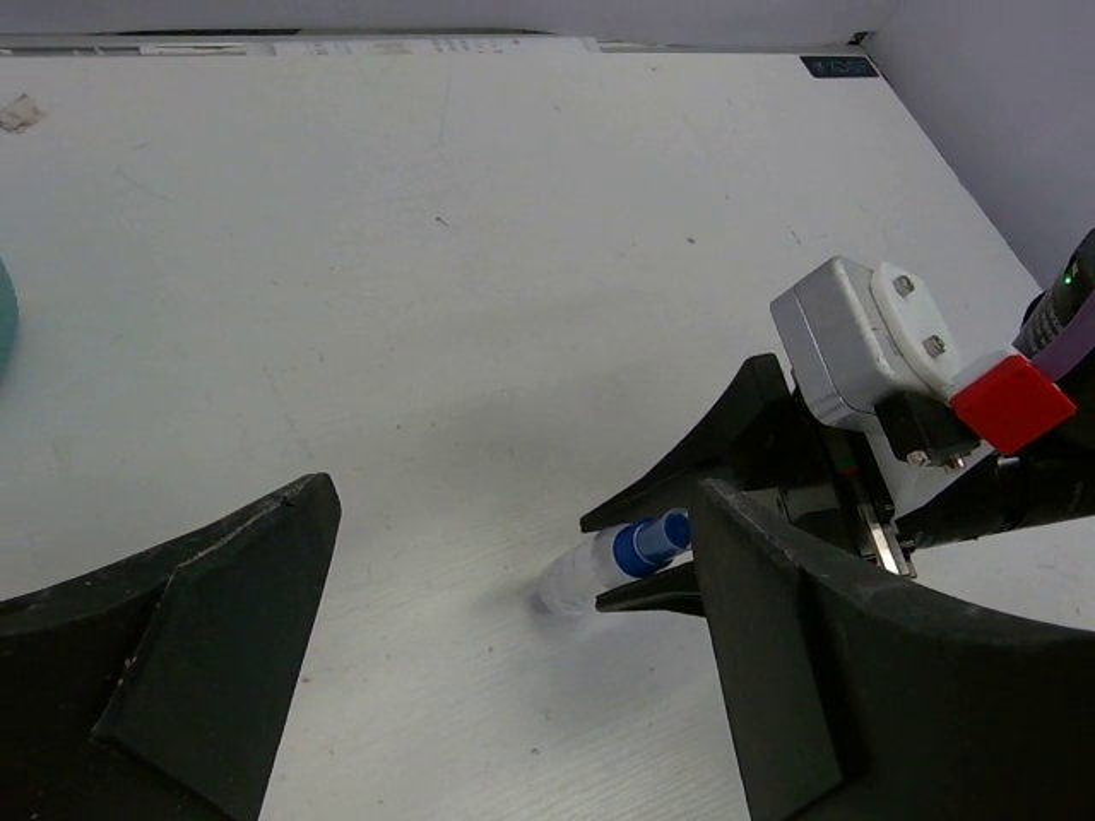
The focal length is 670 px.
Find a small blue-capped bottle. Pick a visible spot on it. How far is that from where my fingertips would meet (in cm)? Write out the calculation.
Where the fingertips would meet: pixel (510, 492), depth ≈ 14.9 cm
Small blue-capped bottle: pixel (621, 555), depth ≈ 28.4 cm
Ahead = object depth - fingertip depth = 28.4 - 14.9 = 13.5 cm
Right of the fingertips ≈ 4.2 cm
Down from the fingertips ≈ 4.2 cm
Total distance = √(ahead² + right² + down²) = √(13.5² + 4.2² + 4.2²) = 14.7 cm
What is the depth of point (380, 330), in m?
0.42
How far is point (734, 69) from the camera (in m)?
0.68
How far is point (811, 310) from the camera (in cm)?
18.3
